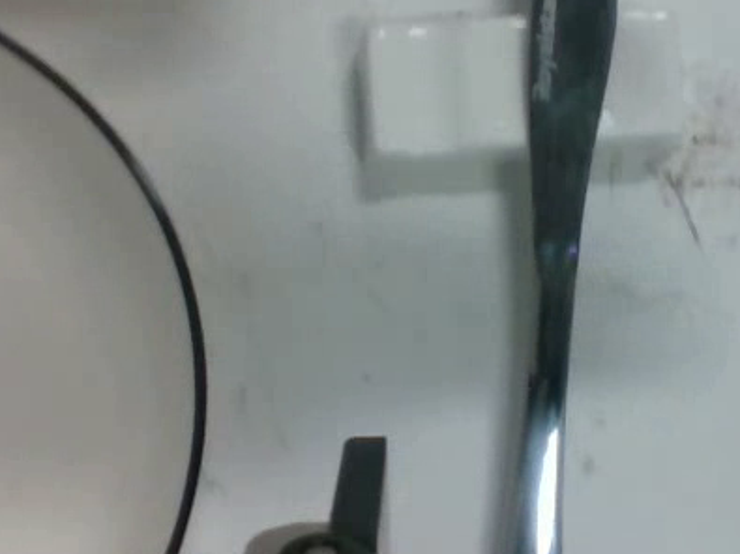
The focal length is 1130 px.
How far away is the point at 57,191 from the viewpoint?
10.51 inches

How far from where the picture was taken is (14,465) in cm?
26.1

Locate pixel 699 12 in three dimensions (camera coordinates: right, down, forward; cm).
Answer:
(8.0, -6.4, 27.0)

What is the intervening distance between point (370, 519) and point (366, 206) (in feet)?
0.429

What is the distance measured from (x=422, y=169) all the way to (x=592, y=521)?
90 millimetres

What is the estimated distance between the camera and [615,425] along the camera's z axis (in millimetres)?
261

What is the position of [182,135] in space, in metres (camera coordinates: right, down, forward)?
(-0.044, -0.033, 0.269)

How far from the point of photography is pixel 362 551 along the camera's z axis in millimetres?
130

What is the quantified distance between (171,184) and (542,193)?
86 millimetres

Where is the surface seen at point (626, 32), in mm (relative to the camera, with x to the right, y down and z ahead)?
(58, -56, 254)

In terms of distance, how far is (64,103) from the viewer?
0.268 m

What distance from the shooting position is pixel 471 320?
0.867 feet

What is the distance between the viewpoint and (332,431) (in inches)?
10.34

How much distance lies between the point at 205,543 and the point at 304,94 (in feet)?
0.349

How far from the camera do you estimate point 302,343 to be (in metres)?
0.265

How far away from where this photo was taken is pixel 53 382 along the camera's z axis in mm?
263

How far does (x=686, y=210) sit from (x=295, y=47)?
0.331 feet

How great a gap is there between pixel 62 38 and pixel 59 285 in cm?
5.8
